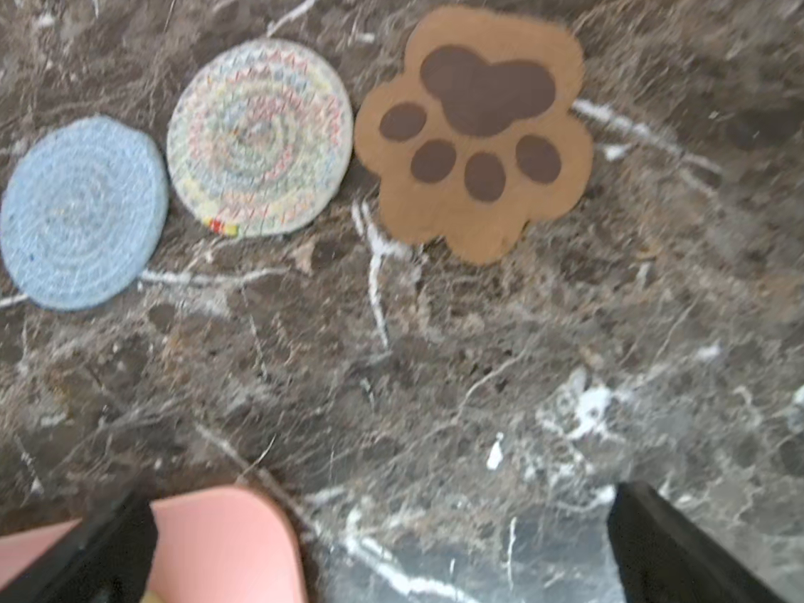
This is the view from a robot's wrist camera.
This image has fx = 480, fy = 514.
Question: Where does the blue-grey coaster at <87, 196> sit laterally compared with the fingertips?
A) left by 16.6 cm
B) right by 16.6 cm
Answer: A

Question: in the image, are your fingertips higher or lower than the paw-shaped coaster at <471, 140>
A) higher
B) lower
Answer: B

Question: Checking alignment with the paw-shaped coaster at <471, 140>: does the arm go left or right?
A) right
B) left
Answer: A

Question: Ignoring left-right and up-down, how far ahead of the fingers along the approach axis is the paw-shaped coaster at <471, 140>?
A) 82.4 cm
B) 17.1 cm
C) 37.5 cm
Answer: B

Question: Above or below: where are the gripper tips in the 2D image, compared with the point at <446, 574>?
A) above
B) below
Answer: A

